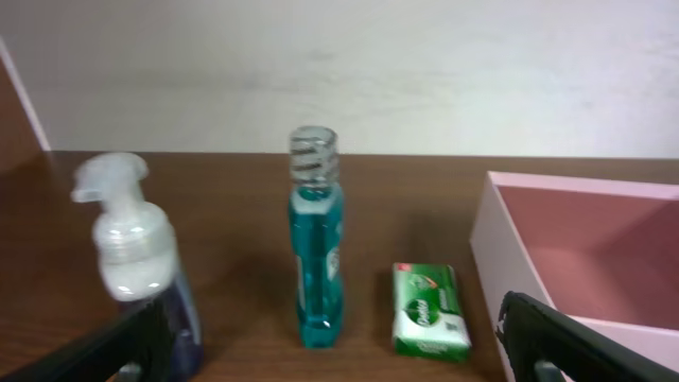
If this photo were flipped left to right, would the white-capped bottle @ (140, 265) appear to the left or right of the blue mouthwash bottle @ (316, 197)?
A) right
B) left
A
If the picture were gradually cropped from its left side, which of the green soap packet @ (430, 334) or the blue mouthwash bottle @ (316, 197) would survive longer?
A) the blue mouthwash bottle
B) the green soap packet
B
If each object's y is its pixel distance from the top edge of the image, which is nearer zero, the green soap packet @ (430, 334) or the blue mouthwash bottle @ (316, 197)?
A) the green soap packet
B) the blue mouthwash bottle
B
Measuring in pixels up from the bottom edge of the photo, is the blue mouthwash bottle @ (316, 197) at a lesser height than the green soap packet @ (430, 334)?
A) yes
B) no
B
